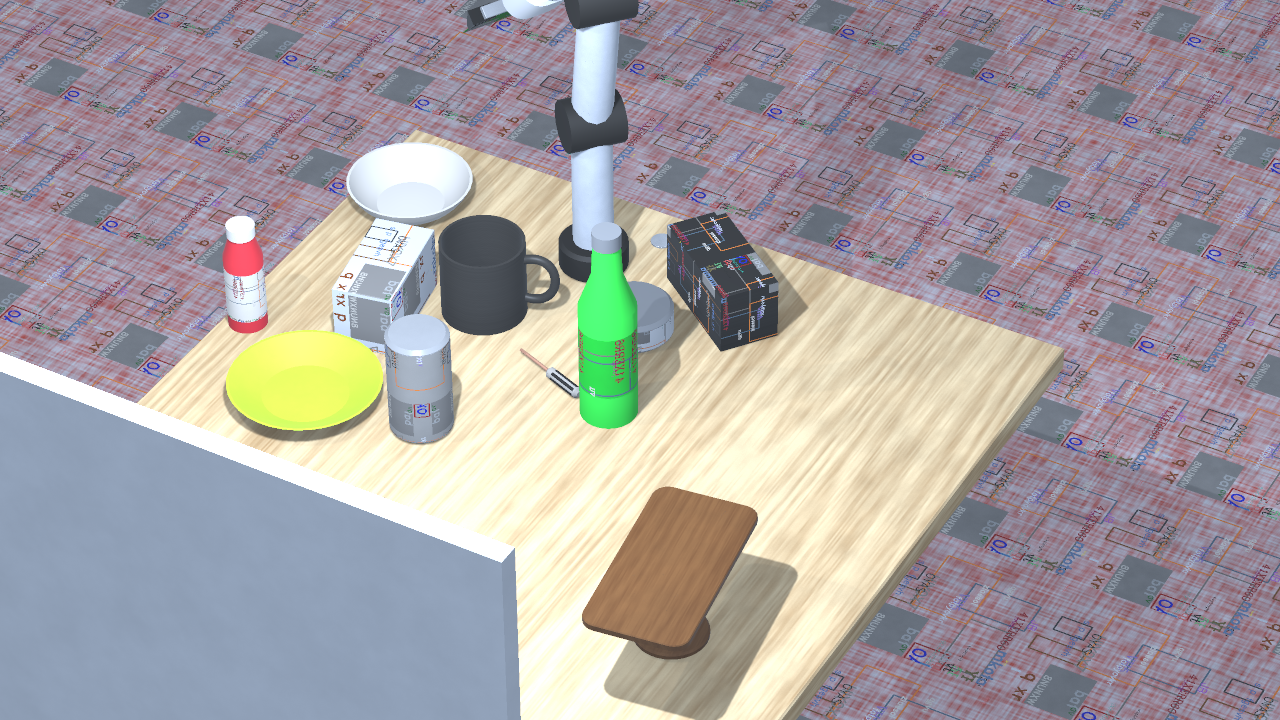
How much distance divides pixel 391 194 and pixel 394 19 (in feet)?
4.75

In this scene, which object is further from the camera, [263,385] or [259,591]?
[263,385]

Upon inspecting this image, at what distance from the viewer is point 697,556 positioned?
153.10 inches

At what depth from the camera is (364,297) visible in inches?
166.43

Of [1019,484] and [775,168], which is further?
[775,168]

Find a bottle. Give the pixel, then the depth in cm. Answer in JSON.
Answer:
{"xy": [607, 336], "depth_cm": 409.7}

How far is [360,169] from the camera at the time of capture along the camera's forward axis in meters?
4.47

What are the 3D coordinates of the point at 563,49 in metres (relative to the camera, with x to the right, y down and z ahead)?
(-0.109, -0.442, 5.826)

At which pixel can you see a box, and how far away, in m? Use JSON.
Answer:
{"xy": [384, 281], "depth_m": 4.242}

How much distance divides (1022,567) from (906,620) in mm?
173

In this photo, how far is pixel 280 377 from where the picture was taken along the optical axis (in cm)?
423.4

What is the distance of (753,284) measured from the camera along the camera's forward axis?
4238 mm

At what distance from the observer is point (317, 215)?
5.53 meters

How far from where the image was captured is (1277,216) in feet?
18.09

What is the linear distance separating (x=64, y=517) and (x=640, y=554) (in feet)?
2.29

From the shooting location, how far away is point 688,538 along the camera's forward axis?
12.824ft

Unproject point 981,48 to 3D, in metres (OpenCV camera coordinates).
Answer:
(0.485, -0.443, 5.822)

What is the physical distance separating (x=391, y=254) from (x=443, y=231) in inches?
2.34
